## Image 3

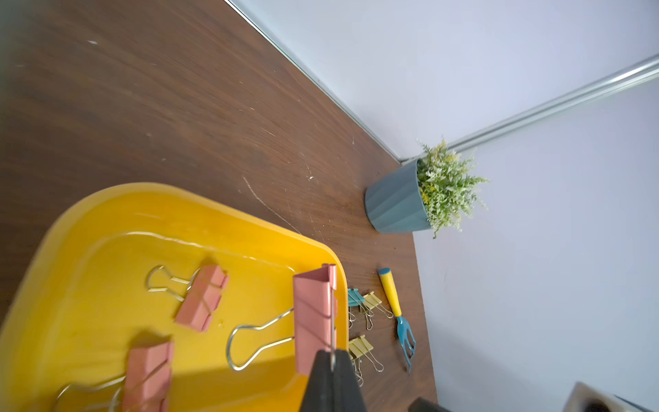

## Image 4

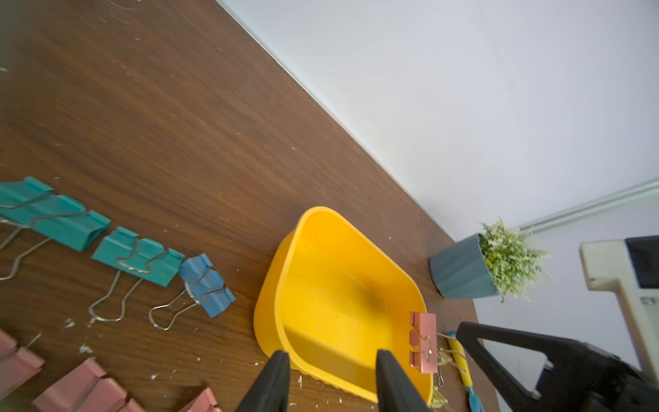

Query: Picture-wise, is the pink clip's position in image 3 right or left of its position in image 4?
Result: left
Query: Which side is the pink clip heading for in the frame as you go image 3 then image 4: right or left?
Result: right
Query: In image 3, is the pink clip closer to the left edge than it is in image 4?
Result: yes
